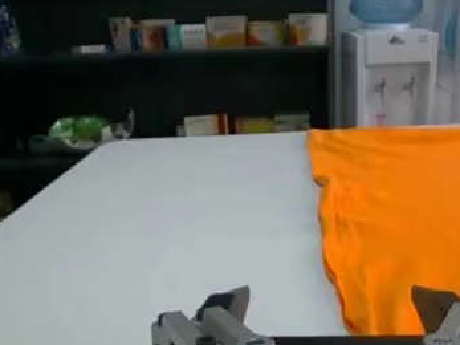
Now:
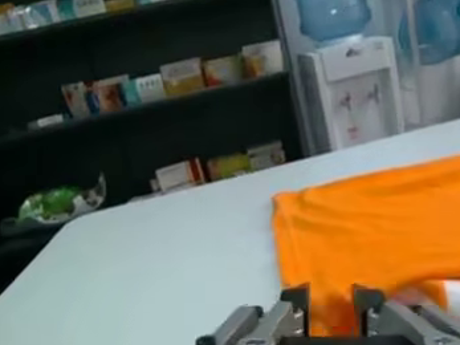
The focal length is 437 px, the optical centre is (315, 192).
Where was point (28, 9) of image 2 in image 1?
out of view
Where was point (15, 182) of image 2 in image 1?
[50, 102]
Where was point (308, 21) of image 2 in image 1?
[358, 1]
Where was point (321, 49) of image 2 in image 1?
[366, 31]
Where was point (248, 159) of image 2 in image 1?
[274, 125]
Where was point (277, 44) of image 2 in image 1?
[324, 18]
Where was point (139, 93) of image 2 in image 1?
[182, 39]
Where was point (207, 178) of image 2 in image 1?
[232, 133]
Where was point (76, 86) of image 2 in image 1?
[123, 21]
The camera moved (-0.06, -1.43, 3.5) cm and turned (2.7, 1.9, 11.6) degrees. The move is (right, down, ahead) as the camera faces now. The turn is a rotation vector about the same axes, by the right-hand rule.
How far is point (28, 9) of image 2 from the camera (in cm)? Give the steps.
In image 1: out of view, so can't triangulate
Depth by eye ≈ 141.8 cm
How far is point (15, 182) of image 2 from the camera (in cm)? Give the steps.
In image 1: (50, 102)
Lens distortion: small
With the camera's turn undone = (50, 102) rotated by (-2.7, -1.9, -11.6) degrees = (21, 179)
Shift in x = 21 - 15 = 6 px, too small to triangulate
Depth by eye ≈ 175.1 cm
